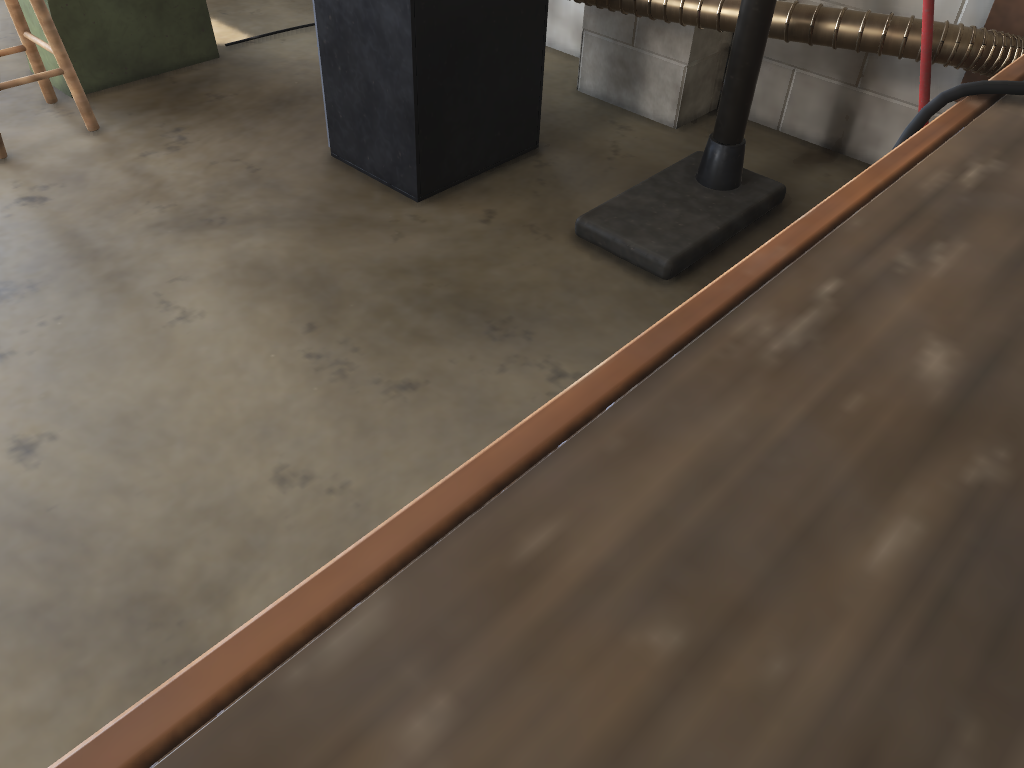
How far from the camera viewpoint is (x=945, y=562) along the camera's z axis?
0.23 metres

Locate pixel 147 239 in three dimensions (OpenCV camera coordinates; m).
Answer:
(-0.891, -0.353, 2.029)

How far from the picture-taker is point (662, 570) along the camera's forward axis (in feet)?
0.74

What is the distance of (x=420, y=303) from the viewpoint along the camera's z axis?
188.0 cm

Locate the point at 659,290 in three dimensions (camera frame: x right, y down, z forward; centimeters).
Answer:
(34.8, -22.1, 195.9)

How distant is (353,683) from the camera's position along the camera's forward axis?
0.645ft

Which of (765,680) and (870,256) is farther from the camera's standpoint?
(870,256)

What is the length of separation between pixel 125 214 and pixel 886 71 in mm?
2104

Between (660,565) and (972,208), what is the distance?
26.8 centimetres

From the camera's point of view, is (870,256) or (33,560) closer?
(870,256)

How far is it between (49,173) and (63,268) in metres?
0.49

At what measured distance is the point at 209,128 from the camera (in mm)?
2494

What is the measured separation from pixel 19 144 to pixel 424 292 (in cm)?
137.0

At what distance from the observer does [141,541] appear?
1359 millimetres

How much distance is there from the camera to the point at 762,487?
24.9 cm

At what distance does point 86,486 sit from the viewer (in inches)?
56.71

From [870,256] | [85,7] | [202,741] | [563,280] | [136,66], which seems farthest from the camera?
[136,66]

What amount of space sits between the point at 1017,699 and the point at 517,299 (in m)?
1.73

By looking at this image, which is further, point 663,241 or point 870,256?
point 663,241

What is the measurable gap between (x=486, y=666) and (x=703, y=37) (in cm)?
260.4

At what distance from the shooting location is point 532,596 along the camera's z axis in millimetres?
217

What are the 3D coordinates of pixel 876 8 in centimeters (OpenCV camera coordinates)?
(100.4, -103.5, 228.7)

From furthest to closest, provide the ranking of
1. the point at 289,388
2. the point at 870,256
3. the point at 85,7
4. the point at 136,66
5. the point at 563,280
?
1. the point at 136,66
2. the point at 85,7
3. the point at 563,280
4. the point at 289,388
5. the point at 870,256
